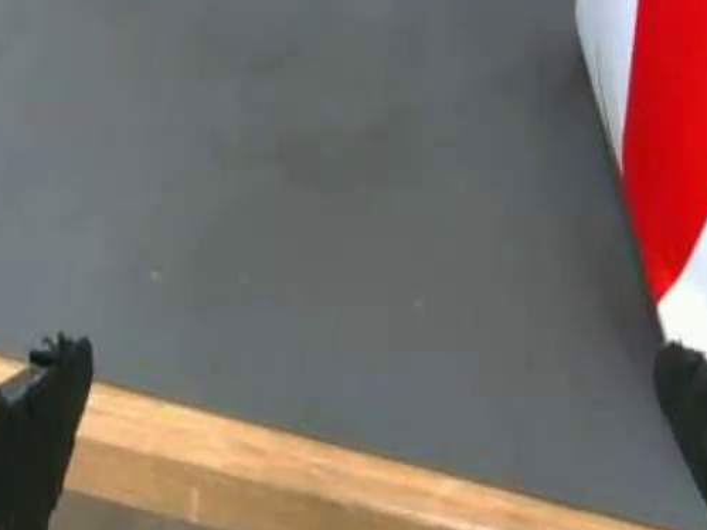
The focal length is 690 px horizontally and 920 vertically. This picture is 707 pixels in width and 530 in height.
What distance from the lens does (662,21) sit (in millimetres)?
222

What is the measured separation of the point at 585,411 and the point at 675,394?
0.116 m

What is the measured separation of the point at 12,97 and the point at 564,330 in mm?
275

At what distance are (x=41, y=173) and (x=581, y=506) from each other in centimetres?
24.3

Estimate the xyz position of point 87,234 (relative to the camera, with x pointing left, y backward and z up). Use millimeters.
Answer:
(107, -277, 9)

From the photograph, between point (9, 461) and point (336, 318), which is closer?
point (9, 461)

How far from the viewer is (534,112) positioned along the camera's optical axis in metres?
0.373

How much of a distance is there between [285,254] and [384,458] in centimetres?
8.6

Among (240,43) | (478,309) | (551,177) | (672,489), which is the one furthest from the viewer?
(240,43)

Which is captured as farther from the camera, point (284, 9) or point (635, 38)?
point (284, 9)

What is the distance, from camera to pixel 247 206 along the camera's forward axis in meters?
0.297

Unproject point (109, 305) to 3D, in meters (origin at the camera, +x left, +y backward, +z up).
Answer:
(0.089, -0.250, -0.011)

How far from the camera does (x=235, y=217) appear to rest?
0.292 meters

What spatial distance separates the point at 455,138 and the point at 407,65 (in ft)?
0.213

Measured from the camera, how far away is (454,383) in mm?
239

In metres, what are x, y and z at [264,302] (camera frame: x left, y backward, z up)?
(0.033, -0.258, -0.011)

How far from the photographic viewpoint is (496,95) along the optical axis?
382mm

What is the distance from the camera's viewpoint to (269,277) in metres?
0.268

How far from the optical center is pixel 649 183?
0.779 feet

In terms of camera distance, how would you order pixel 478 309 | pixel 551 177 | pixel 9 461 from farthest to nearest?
pixel 551 177 → pixel 478 309 → pixel 9 461

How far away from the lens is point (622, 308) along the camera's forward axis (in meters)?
0.273

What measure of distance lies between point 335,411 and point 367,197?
10.2cm

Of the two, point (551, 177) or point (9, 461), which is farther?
point (551, 177)
